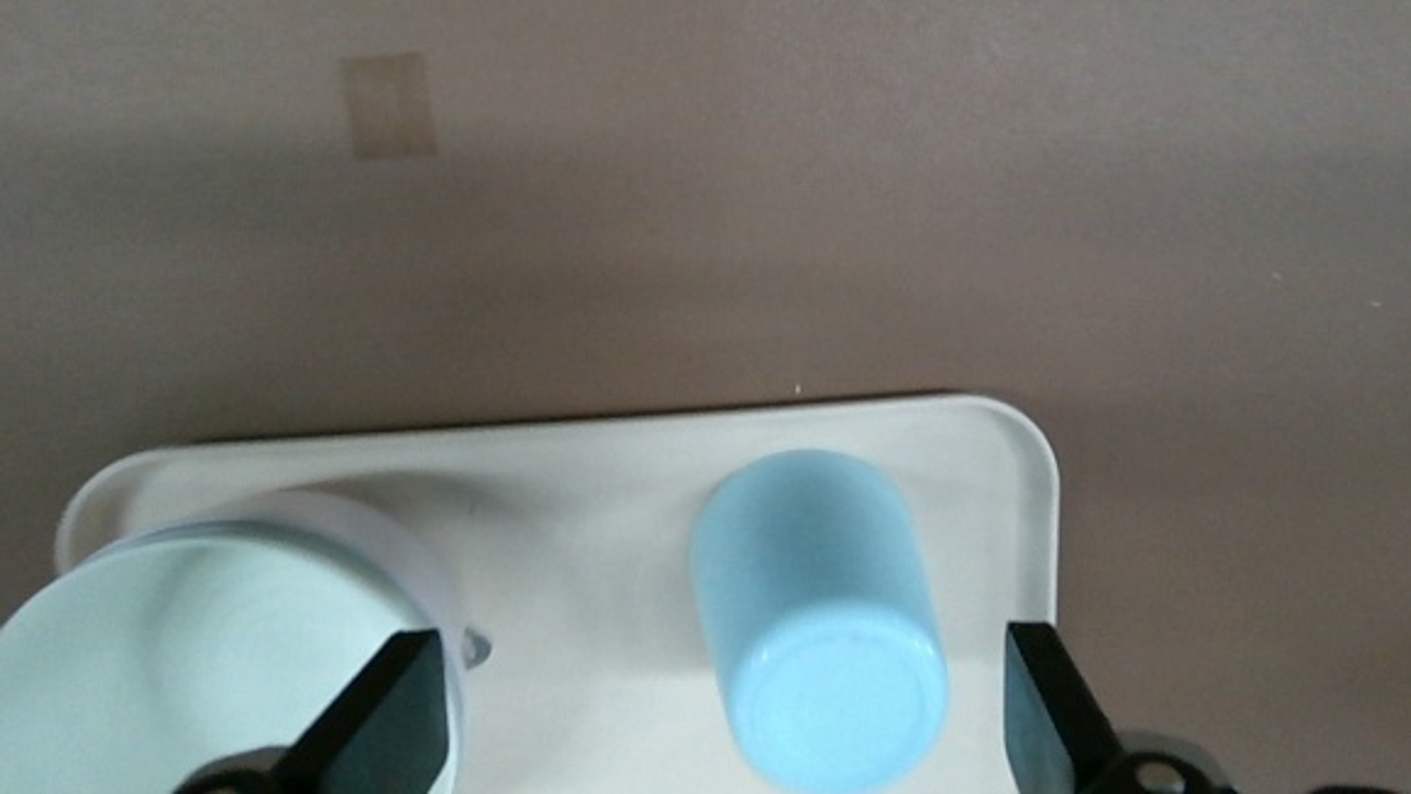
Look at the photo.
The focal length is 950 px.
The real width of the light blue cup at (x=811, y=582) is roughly 5.9 cm.
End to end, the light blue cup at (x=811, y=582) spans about 10.1 cm.
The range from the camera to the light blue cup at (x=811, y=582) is 24.1 cm.
